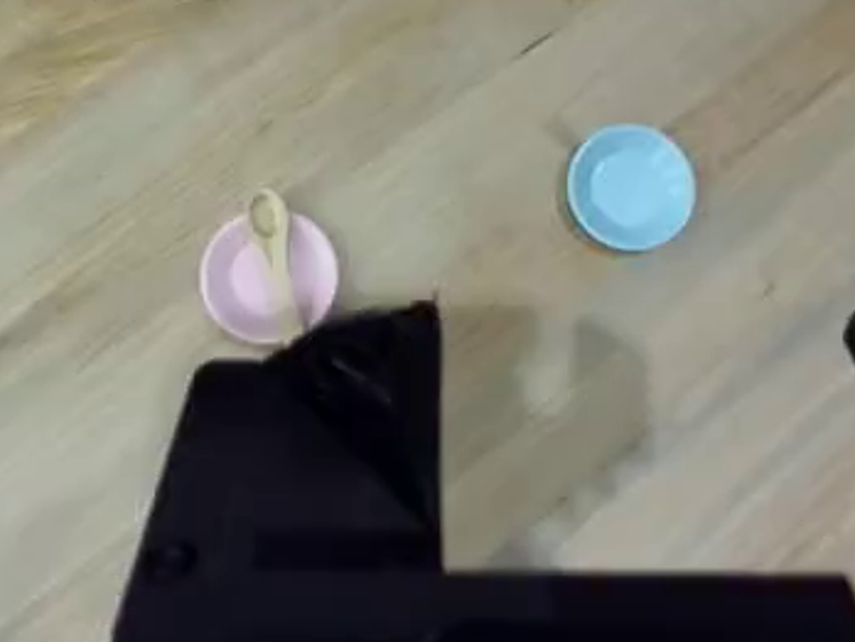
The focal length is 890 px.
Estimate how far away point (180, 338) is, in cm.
52.2
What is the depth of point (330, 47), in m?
0.556
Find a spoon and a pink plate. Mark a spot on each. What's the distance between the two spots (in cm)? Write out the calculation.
Spoon: at (266, 210), depth ~ 52.7 cm
Pink plate: at (234, 271), depth ~ 52.6 cm
Offset in the image plane ~ 4.1 cm
Depth offset = 52.7 - 52.6 = 0.1 cm
Total distance = sqrt(offset in the image plane**2 + depth offset**2) = sqrt(4.1**2 + 0.1**2) = 4.1 cm
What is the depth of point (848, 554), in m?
0.535
